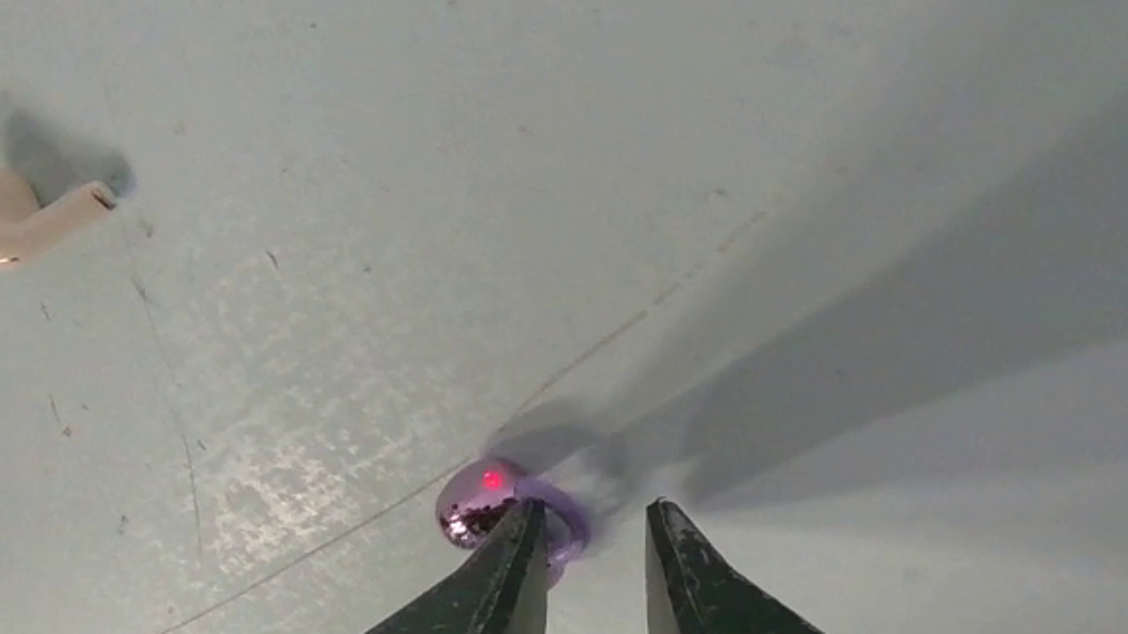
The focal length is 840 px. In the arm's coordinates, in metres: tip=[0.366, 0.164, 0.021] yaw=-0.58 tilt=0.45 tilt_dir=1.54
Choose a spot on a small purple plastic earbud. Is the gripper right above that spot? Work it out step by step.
Small purple plastic earbud: at (485, 489)
Going straight down, the gripper lands at: (605, 492)
Gap right in the picture ≈ -0.024 m
Gap up in the picture ≈ -0.001 m
Picture right, in the arm's axes = (cos(yaw), sin(yaw)) = (cos(-0.58), sin(-0.58)) = (0.836, -0.548)
Picture up, in the arm's axes = (-sin(yaw), cos(yaw)) = (0.548, 0.836)
Move = gap right × picture right + gap up × picture up = -0.024 × (0.836, -0.548) + (-0.001) × (0.548, 0.836) = (-0.021, 0.012) m
New position = tip + move = (0.366, 0.164) + (-0.021, 0.012) = (0.345, 0.176) m
Length of the move = √((-0.021)² + 0.012²) = 0.024 m
Lined up (within 0.02 m)? 0.024 ≥ 0.02, so no
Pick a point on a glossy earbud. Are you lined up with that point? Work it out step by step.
Glossy earbud: at (0, 227)
Going straight down, the gripper lands at: (605, 492)
Gap right in the picture ≈ -0.111 m
Gap up in the picture ≈ 0.046 m
Picture right, in the arm's axes = (cos(yaw), sin(yaw)) = (cos(-0.58), sin(-0.58)) = (0.836, -0.548)
Picture up, in the arm's axes = (-sin(yaw), cos(yaw)) = (0.548, 0.836)
Move = gap right × picture right + gap up × picture up = -0.111 × (0.836, -0.548) + 0.046 × (0.548, 0.836) = (-0.068, 0.099) m
New position = tip + move = (0.366, 0.164) + (-0.068, 0.099) = (0.298, 0.263) m
Length of the move = √((-0.068)² + 0.099²) = 0.120 m
Lined up (within 0.02 m)? 0.120 ≥ 0.02, so no
